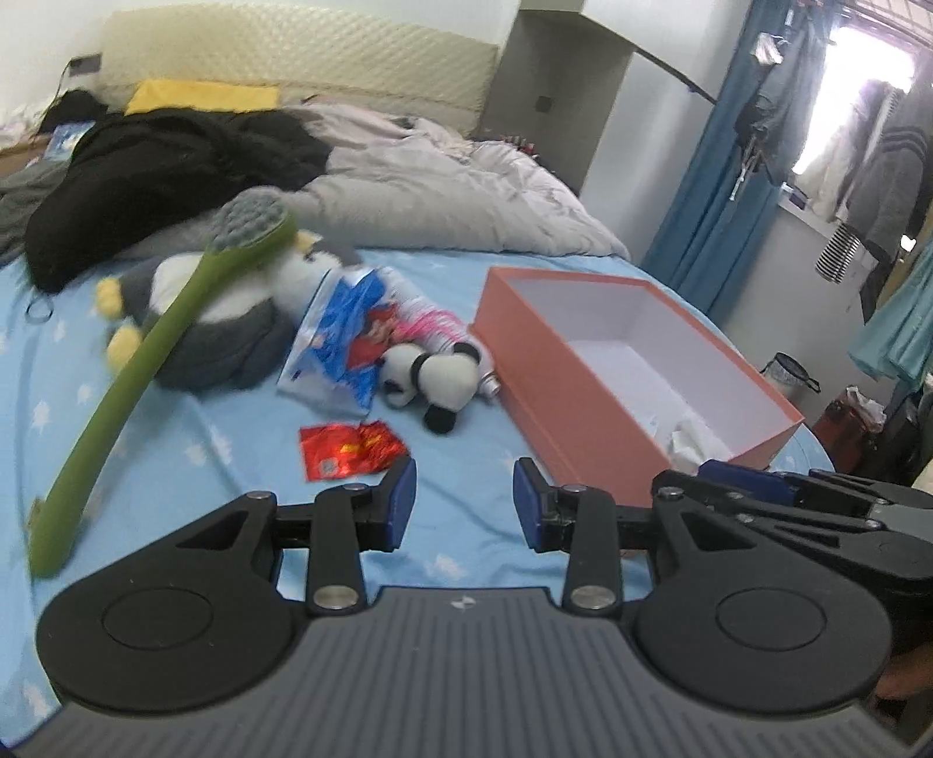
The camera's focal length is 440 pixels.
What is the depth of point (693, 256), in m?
2.268
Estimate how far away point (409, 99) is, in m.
1.730
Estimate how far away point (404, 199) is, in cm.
72.3
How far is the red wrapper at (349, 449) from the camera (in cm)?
41.0
